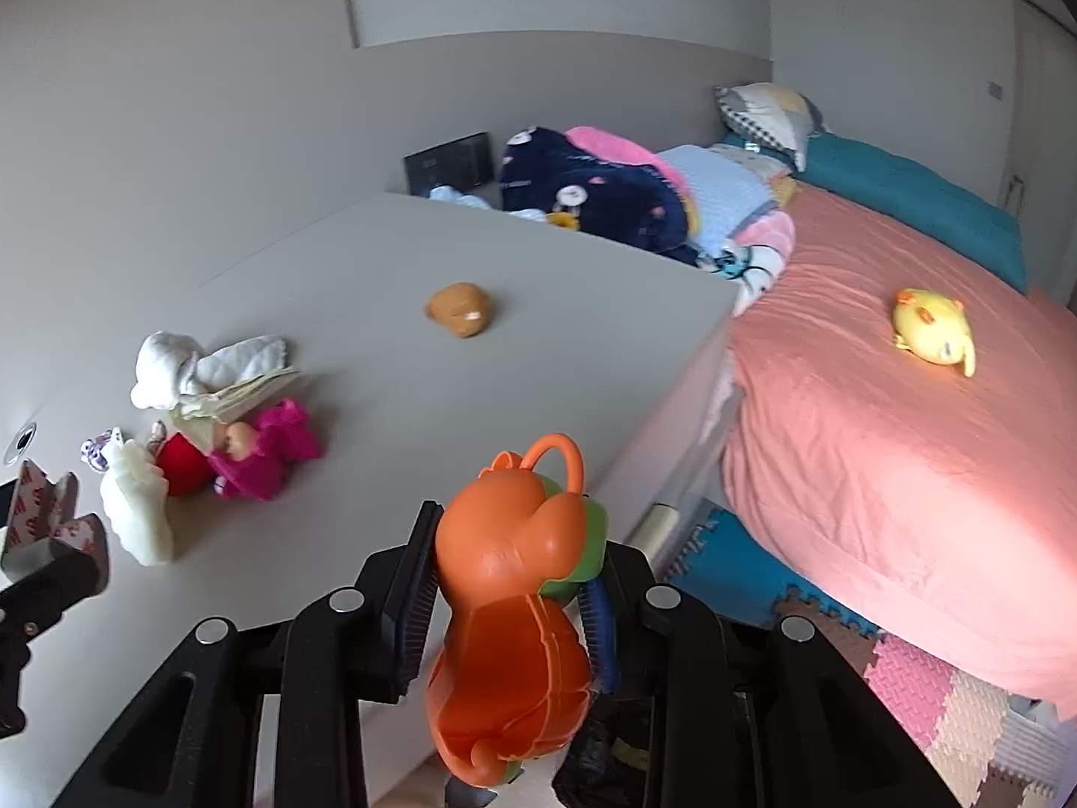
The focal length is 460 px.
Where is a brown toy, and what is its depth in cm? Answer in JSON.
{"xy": [463, 307], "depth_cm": 29.5}
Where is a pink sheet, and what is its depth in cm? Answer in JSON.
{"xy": [868, 479], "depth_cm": 57.1}
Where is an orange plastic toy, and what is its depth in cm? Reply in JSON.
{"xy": [509, 684], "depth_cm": 8.1}
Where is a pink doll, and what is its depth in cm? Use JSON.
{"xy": [252, 466], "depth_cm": 20.6}
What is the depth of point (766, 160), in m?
1.21
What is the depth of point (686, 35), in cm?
98.5
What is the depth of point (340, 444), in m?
0.25
